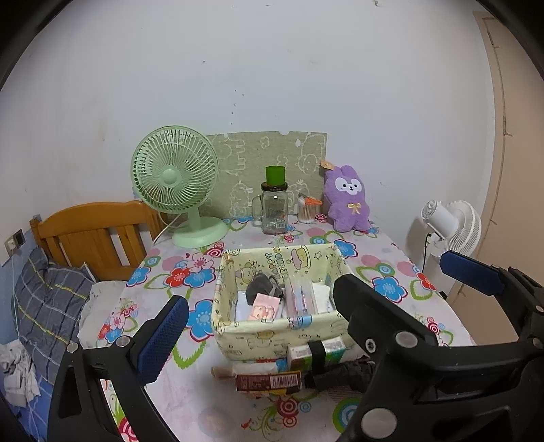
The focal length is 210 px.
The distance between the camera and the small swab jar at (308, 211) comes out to 64 cm.
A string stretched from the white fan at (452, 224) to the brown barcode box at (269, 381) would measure 83 cm.
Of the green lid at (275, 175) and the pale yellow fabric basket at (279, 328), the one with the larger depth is the green lid.
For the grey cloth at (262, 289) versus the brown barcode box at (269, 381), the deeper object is the grey cloth.
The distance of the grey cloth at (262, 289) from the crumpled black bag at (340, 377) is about 18 cm.
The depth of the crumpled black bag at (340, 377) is 20 cm.
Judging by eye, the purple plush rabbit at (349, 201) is 59 cm from the camera.
